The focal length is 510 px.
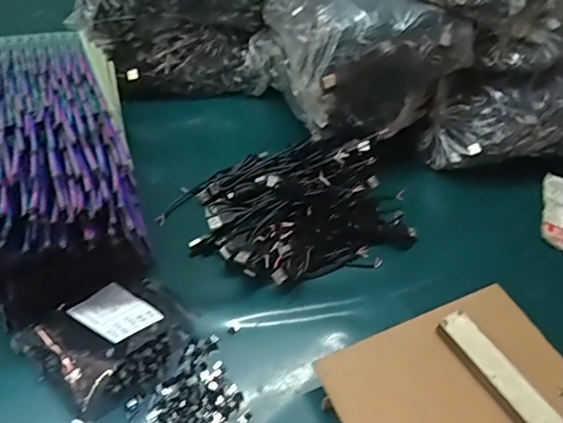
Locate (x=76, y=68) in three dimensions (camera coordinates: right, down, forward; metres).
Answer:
(-0.208, -0.145, 0.514)

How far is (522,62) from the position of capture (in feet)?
1.865

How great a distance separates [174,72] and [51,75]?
0.198 m

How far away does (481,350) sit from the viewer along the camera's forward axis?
1.414 feet

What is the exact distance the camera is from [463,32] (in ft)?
1.806

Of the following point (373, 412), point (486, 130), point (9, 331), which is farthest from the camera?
point (486, 130)

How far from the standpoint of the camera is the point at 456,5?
0.523 metres

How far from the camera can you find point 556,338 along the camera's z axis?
0.503m

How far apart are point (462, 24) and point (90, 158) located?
40.5 cm

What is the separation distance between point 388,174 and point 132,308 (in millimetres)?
336

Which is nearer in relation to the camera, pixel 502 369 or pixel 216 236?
pixel 502 369

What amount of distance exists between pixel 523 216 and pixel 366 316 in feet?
0.796

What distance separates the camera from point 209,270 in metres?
0.527

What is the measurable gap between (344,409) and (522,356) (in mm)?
165

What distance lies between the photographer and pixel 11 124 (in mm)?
428

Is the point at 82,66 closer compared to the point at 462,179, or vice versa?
the point at 82,66

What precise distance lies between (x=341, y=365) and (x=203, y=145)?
0.497 m

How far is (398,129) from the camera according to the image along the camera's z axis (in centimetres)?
64.7

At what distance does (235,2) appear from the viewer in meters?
0.635

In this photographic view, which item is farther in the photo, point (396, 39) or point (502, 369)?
point (396, 39)

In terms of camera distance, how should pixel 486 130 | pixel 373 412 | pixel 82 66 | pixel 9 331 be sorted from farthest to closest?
1. pixel 486 130
2. pixel 82 66
3. pixel 9 331
4. pixel 373 412

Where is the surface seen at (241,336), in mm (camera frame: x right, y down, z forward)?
(-38, 119, 481)

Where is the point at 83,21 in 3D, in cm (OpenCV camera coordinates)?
(-23.4, -22.4, 59.8)
